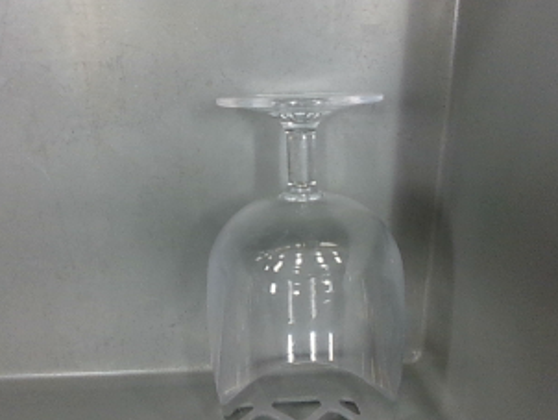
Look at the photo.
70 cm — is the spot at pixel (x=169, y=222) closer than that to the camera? Yes
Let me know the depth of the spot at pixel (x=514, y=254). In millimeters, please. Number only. 220
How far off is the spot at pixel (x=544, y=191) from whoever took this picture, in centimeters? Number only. 20.0
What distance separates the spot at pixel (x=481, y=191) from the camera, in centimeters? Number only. 24.5
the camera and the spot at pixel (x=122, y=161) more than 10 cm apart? Yes
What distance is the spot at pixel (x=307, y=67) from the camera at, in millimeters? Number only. 261
